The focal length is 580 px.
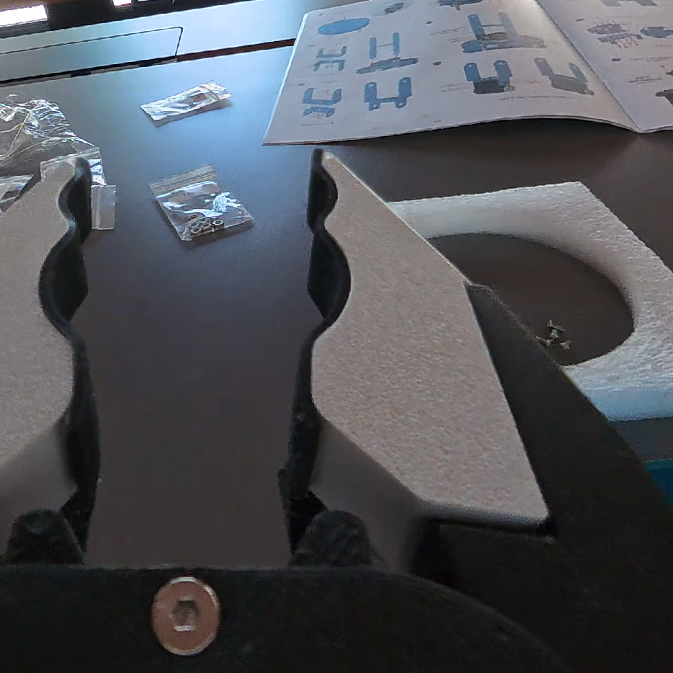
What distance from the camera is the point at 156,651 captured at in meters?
0.053

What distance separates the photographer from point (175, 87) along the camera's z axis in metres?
0.430

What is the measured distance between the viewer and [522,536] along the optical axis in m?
0.072

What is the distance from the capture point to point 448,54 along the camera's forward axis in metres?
0.412

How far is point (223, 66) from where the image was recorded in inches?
17.86

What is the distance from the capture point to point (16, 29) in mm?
2937

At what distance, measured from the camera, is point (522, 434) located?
8.0 centimetres

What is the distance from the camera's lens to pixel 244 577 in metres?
0.058
